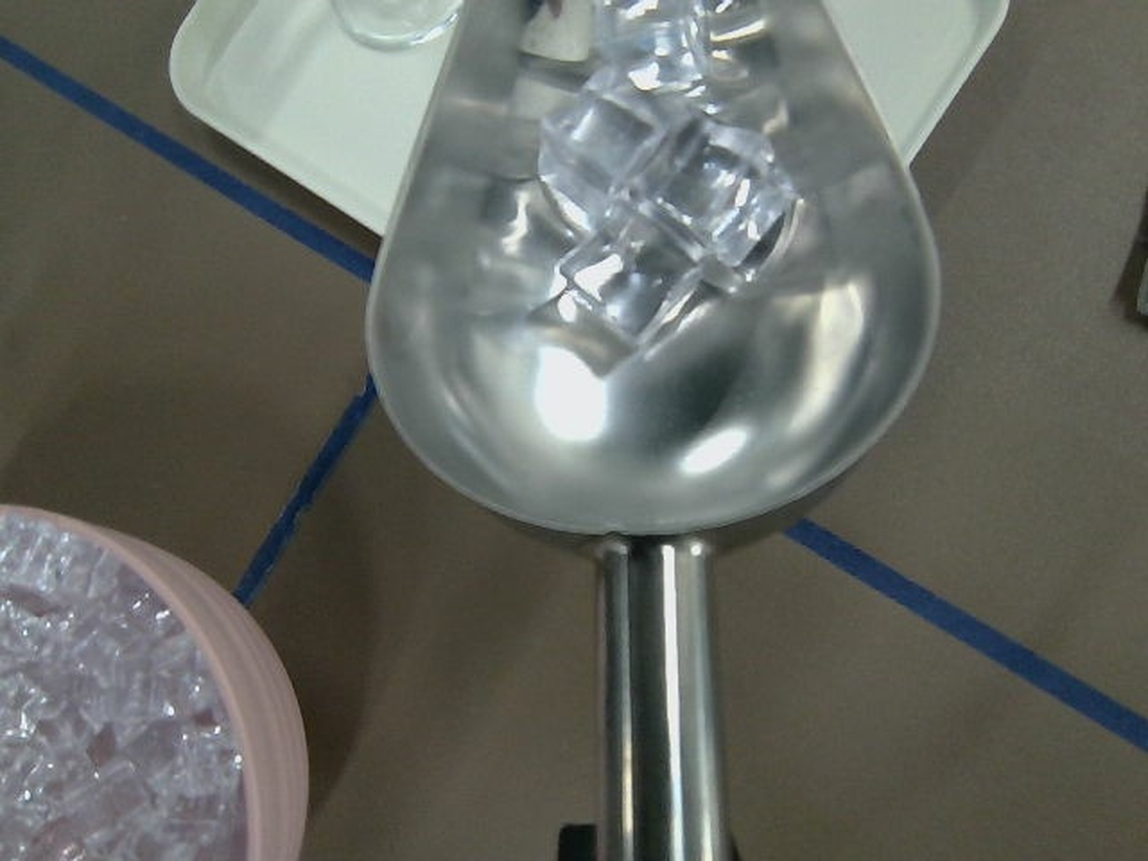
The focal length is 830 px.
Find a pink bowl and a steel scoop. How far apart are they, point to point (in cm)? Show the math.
Pink bowl: pixel (257, 695), depth ≈ 26.0 cm
Steel scoop: pixel (675, 447), depth ≈ 14.1 cm
Gap in the image plane ≈ 14.2 cm
Depth gap = 26.0 − 14.1 = 11.9 cm
Distance = √(gap in the image plane² + depth gap²) = √(14.2² + 11.9²) = 18.5 cm
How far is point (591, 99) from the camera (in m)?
0.18
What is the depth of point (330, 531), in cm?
34.7
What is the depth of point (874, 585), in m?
0.31
